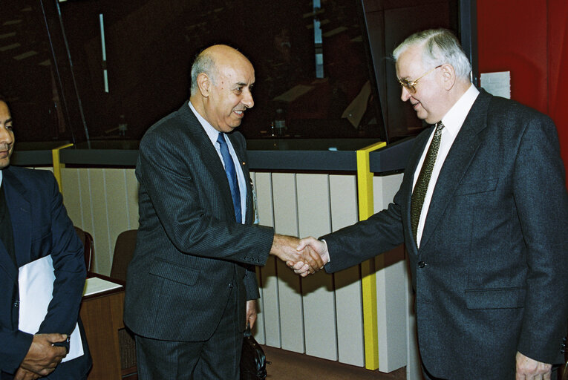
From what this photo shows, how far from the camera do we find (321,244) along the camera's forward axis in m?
2.69

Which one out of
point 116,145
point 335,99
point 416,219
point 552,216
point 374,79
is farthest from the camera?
point 116,145

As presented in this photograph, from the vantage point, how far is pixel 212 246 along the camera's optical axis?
2.20 m

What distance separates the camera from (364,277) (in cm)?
357

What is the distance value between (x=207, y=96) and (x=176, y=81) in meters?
2.85

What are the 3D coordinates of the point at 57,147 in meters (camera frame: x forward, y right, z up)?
(5.43, -2.09, 0.39)

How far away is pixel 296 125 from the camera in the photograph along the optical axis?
14.3 ft

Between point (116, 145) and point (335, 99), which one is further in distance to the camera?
point (116, 145)

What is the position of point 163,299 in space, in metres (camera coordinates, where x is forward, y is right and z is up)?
(2.20, -0.45, -0.41)

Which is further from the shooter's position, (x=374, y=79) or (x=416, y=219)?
(x=374, y=79)

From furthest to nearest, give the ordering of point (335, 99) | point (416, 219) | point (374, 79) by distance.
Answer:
point (335, 99), point (374, 79), point (416, 219)

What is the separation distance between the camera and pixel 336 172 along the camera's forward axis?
366 centimetres

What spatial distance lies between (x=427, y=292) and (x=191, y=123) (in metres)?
1.09

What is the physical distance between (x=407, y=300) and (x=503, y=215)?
1966mm

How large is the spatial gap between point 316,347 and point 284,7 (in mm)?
2496

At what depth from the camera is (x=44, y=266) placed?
2223mm

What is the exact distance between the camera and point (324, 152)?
142 inches

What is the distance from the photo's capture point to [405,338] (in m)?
3.71

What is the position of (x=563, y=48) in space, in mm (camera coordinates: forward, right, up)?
(3529, 1672, 847)

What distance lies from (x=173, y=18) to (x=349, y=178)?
7.88 feet

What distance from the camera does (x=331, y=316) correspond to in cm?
378

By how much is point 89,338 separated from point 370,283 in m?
1.67

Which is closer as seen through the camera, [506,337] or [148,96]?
[506,337]
